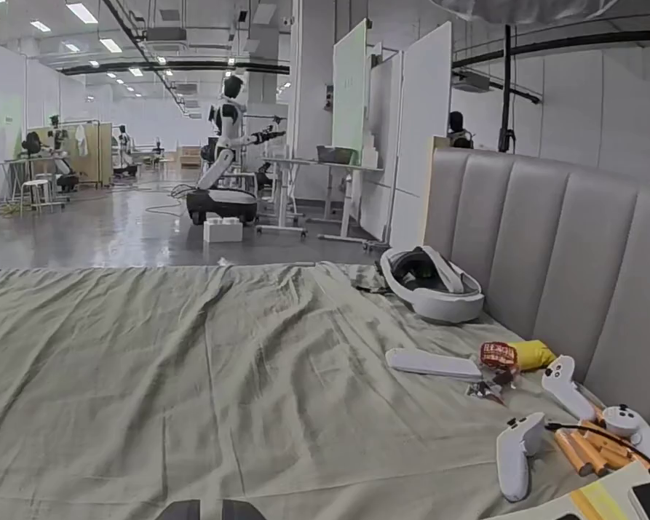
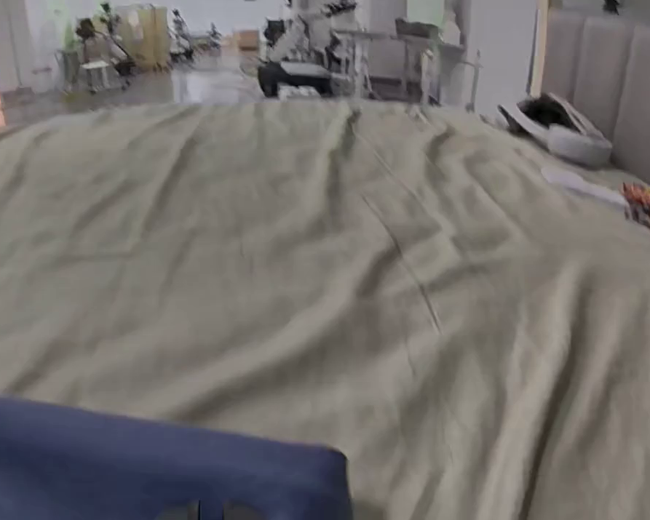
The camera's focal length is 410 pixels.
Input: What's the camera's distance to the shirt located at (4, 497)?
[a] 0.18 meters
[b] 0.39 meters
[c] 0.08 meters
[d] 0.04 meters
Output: [c]
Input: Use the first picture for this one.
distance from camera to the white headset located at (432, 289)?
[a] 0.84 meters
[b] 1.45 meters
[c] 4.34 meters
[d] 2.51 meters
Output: [a]
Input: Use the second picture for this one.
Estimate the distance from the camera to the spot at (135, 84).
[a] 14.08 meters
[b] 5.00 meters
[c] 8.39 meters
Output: [b]
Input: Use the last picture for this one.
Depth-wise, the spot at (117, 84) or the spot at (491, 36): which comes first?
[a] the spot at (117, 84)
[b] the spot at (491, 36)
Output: [b]
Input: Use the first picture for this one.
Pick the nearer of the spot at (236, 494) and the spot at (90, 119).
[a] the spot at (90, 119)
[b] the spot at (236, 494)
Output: [b]
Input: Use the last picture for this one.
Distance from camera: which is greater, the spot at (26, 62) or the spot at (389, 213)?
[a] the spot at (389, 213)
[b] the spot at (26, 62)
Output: [b]
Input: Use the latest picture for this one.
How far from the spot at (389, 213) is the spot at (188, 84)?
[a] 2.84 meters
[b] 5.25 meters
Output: [b]
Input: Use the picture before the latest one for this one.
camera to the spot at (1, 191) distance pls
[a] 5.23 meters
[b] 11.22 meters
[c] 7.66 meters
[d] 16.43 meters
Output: [a]
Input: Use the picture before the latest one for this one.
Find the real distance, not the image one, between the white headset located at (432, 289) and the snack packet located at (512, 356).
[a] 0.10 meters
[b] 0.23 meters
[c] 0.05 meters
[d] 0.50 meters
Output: [b]
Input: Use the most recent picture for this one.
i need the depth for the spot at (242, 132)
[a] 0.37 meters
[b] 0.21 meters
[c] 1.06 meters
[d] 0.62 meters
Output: [d]
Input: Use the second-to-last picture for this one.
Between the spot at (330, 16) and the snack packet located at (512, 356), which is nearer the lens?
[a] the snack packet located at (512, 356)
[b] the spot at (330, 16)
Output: [a]
